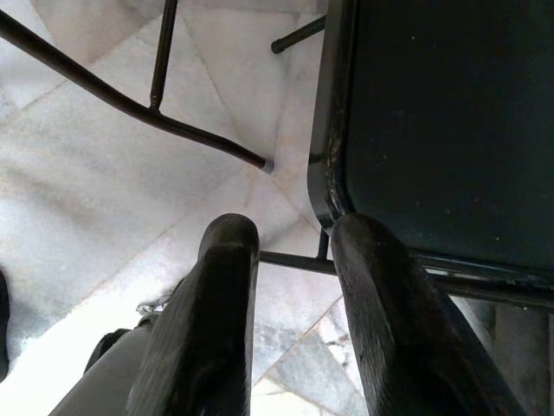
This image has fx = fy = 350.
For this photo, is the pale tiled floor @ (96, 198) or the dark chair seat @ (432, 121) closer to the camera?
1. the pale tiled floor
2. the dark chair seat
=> 2
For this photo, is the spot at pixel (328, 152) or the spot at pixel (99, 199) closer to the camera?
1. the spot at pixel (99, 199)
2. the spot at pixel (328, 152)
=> 2
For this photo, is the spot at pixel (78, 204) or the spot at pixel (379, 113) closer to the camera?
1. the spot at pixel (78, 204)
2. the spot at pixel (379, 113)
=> 2
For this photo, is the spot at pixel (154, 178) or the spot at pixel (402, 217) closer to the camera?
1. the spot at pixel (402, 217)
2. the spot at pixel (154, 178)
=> 1
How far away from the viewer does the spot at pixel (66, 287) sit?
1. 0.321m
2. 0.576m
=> 2
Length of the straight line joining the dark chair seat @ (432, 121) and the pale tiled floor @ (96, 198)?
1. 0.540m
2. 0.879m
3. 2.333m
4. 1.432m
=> 1
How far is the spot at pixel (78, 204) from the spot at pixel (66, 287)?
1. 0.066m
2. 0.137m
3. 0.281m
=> 2
